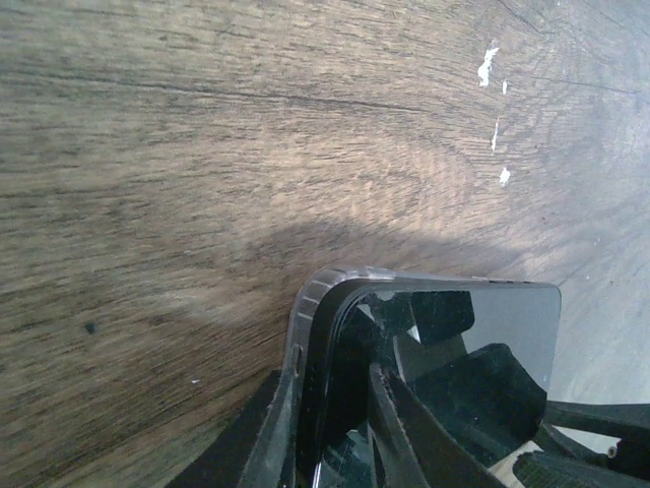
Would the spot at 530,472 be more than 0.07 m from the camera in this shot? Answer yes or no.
Yes
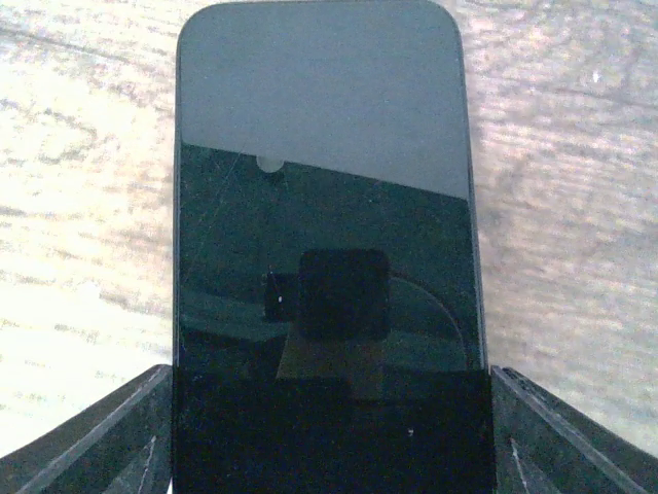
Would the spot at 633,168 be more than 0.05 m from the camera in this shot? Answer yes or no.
Yes
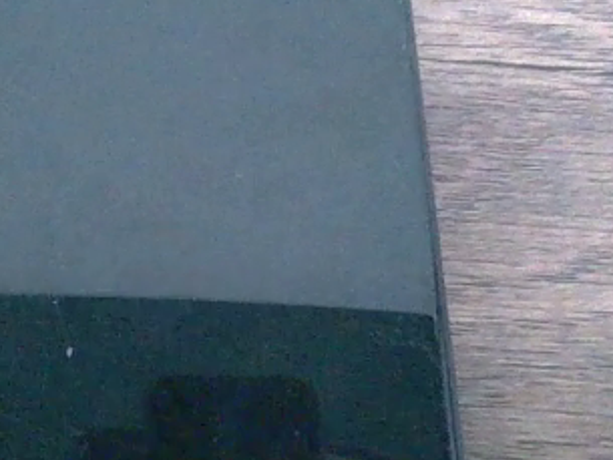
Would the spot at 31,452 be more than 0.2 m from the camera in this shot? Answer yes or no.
No
